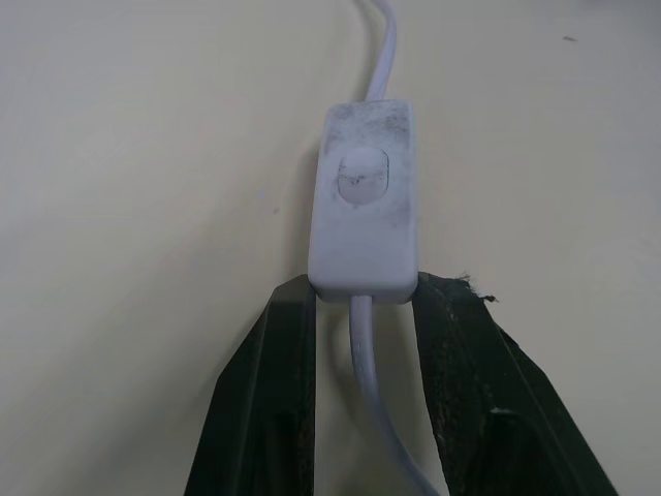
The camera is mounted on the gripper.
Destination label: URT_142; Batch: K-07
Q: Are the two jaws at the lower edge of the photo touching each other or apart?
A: The two jaws are apart.
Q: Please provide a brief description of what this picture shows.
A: The picture shows a white inline cord switch with smudges on its casing, positioned at the tips of two dark gripper fingers, with its cord extending from both ends.
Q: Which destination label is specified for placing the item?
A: URT_142
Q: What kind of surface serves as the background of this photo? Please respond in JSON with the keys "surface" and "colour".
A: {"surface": "plain, smooth surface", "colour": "off-white"}
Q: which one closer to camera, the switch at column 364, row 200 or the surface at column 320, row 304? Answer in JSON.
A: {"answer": "switch at column 364, row 200"}
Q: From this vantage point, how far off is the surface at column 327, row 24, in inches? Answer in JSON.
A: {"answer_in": 6.7}
